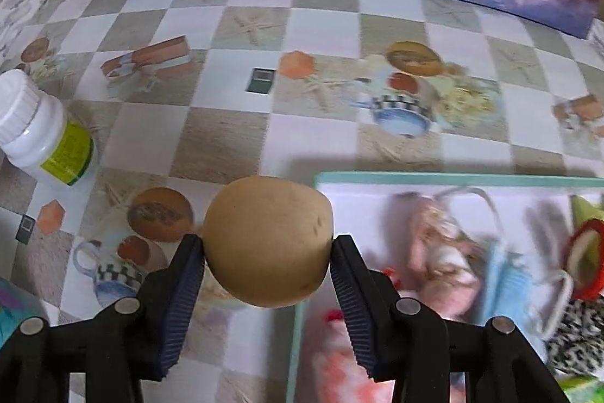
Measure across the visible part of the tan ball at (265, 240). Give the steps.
Physical size ≈ 4.8 cm
Endpoints: (253, 305), (278, 177)
Size in pixels = √((278 − 253)² + (305 − 177)²) = 130 px
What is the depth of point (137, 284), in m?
0.205
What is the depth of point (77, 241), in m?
0.223
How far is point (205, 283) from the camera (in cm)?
20.1
